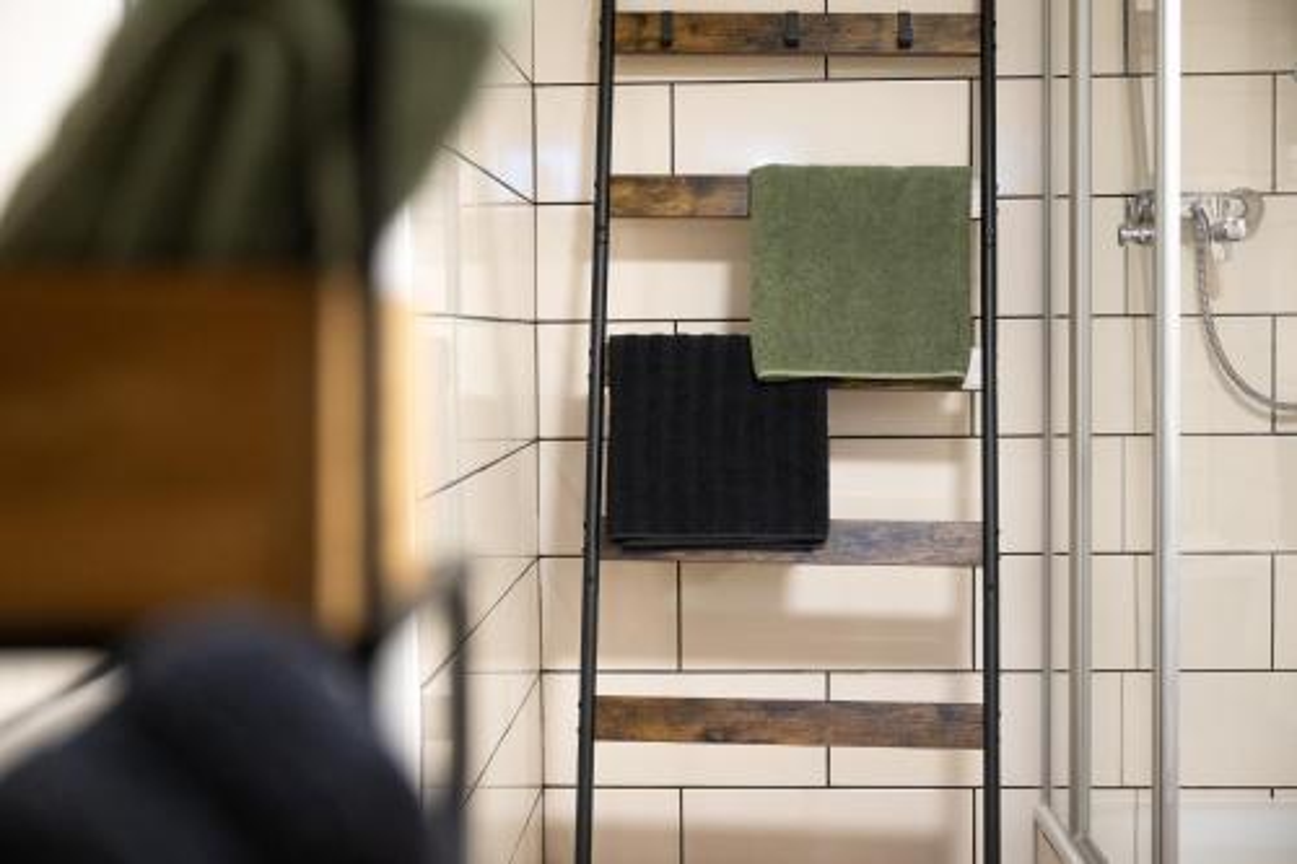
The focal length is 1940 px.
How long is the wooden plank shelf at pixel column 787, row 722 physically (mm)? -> Approximately 496 millimetres.
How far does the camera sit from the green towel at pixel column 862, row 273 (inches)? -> Approximately 98.4 inches.
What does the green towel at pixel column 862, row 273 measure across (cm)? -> Approximately 27.6 centimetres.
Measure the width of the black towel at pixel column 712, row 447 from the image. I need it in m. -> Approximately 0.293 metres.
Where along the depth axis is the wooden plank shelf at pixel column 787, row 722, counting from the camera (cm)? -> Approximately 250.9 centimetres.
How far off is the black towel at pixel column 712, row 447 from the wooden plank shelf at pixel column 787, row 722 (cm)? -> Approximately 36.8 centimetres.
